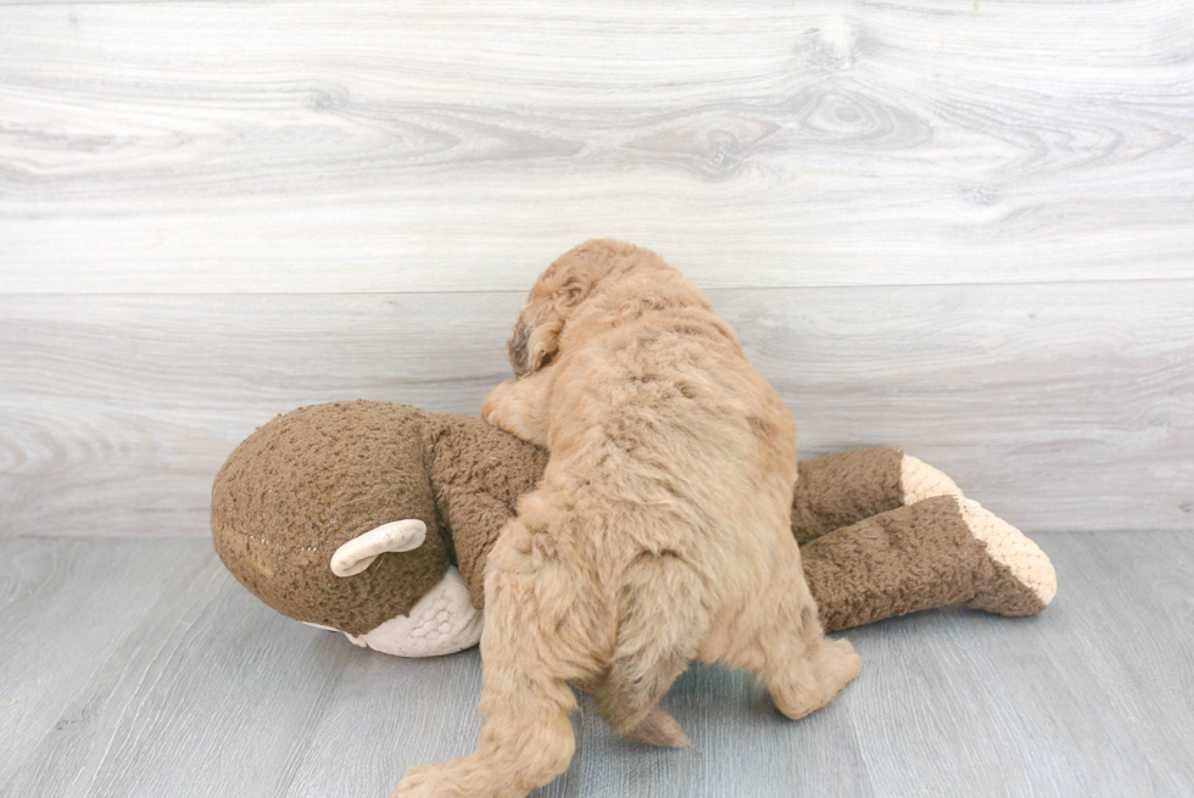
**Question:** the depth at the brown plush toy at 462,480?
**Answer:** approximately 25.1 inches

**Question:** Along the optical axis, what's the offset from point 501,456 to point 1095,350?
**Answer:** approximately 4.0 inches

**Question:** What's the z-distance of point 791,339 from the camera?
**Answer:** approximately 29.3 inches

